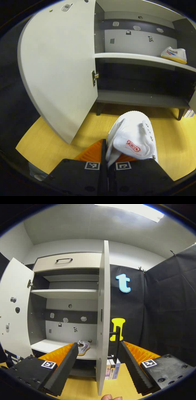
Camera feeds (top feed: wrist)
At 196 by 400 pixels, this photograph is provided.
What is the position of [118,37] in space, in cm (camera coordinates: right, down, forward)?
(11.3, -41.6, 39.3)

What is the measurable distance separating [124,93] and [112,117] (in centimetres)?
15.1

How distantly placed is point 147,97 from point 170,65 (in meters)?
0.374

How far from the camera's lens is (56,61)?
13.5cm

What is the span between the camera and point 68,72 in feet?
0.577

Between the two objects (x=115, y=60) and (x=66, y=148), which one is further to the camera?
(x=115, y=60)

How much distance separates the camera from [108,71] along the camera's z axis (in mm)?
570

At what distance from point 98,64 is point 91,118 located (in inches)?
12.27

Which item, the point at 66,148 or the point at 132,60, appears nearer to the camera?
the point at 66,148

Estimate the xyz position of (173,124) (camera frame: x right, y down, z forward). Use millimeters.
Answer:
(399, 164, 314)

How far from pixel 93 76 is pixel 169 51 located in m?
0.378

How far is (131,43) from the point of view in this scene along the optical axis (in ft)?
1.304

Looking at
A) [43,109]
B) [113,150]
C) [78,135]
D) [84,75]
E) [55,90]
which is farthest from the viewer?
[78,135]

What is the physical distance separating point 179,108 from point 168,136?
157 millimetres

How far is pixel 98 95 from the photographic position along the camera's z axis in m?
0.391

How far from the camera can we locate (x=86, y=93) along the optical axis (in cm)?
27.5

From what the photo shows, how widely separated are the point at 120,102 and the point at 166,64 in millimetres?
465

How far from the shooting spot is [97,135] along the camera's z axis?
348mm

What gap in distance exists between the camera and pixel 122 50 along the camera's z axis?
17.53 inches

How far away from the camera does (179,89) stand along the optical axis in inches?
13.09

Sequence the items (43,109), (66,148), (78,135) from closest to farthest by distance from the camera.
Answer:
1. (43,109)
2. (66,148)
3. (78,135)

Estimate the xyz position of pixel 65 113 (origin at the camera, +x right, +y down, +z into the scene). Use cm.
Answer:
(-7.5, 3.8, 18.4)

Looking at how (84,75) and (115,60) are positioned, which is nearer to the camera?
(84,75)
